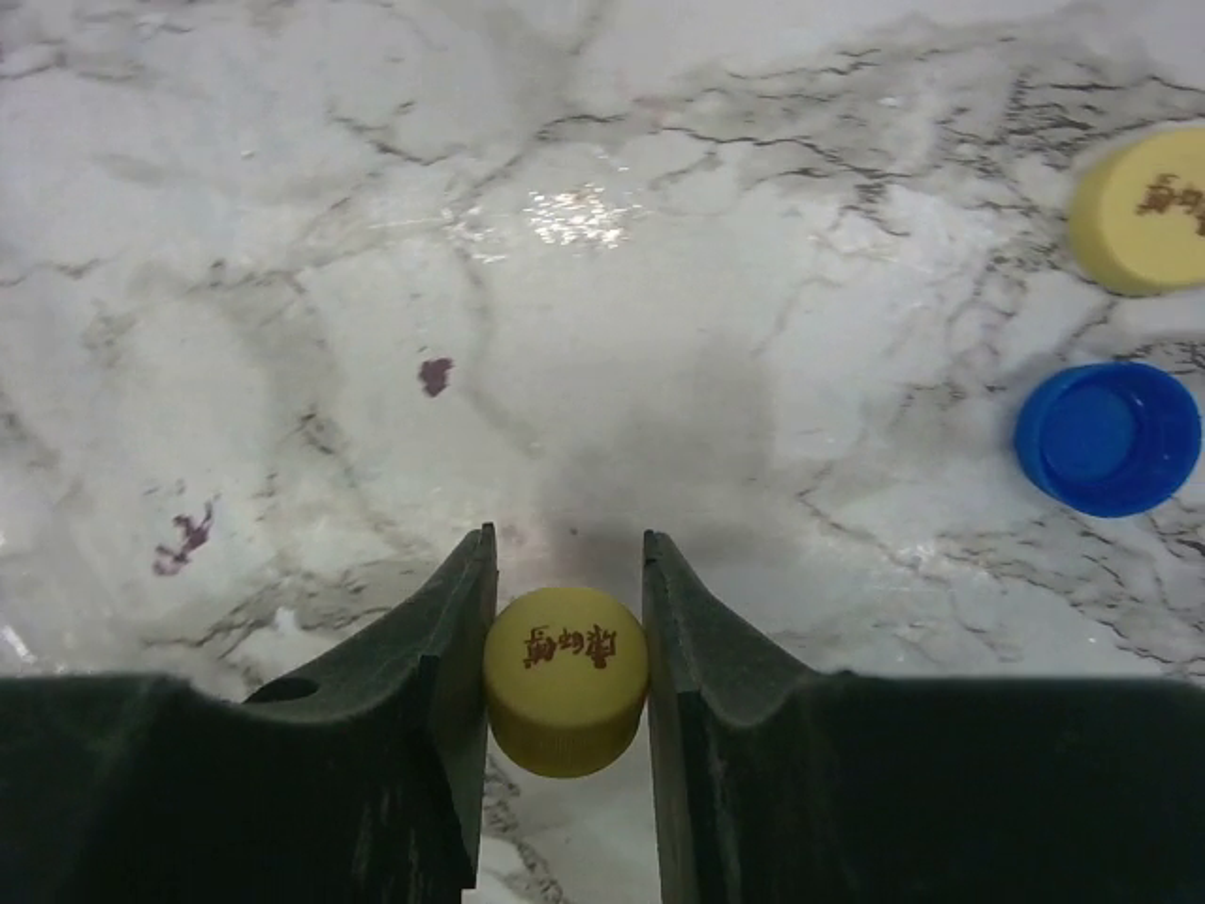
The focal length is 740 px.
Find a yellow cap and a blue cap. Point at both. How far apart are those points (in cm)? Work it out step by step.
Yellow cap: pixel (565, 678), depth ≈ 12.2 cm
Blue cap: pixel (1108, 437), depth ≈ 15.2 cm
Gap in the image plane ≈ 11.8 cm
Depth gap = 15.2 - 12.2 = 3.0 cm
Distance = sqrt(gap in the image plane^2 + depth gap^2) = sqrt(11.8^2 + 3.0^2) = 12.2 cm
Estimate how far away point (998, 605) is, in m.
0.163
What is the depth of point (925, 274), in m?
0.155
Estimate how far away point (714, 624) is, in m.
0.096
